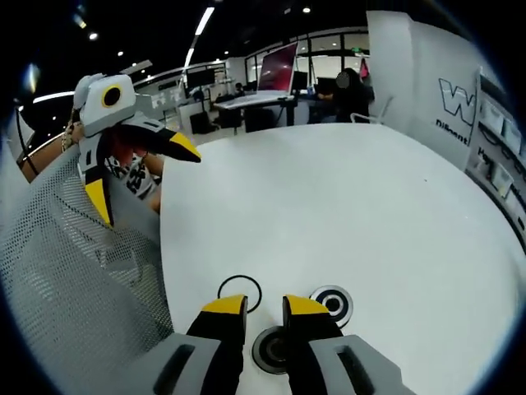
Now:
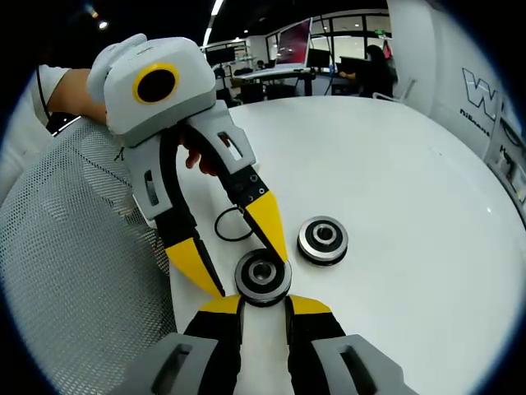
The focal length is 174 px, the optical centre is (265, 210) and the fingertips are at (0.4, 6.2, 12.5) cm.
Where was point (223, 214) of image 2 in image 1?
[227, 281]
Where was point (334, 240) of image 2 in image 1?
[342, 310]
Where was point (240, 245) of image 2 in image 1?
[254, 319]
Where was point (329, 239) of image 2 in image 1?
[337, 309]
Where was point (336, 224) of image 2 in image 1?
[341, 291]
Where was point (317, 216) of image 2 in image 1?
[325, 286]
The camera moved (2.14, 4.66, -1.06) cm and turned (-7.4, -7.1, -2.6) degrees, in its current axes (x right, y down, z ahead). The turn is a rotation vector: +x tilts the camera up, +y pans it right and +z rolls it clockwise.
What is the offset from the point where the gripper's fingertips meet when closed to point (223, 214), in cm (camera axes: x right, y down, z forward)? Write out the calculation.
In image 1: (227, 281)
Lens distortion: too large to triangulate
Estimated depth: about 18.6 cm
Right of the camera = (x - centre x) * depth / focal length = (223 - 265) * 18.6 / 174 = -4.5 cm
Down from the camera = (y - centre y) * depth / focal length = (214 - 210) * 18.6 / 174 = 0.4 cm
Offset = (right, down, depth) - fingertips = (-4.5, 0.4, 18.6) - (0.4, 6.2, 12.5) = (-4.9, -5.8, 6.1) cm
Would the fingertips close on that exact spot? no
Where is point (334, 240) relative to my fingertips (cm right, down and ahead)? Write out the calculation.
In image 1: (342, 310)
Lens distortion: too large to triangulate
Estimated depth: about 13.1 cm
Right of the camera: about 5.6 cm
Down from the camera: about 2.5 cm
Offset = (right, down, depth) - fingertips = (5.6, 2.5, 13.1) - (0.4, 6.2, 12.5) = (5.2, -3.7, 0.6) cm
Would the fingertips close on that exact spot? no
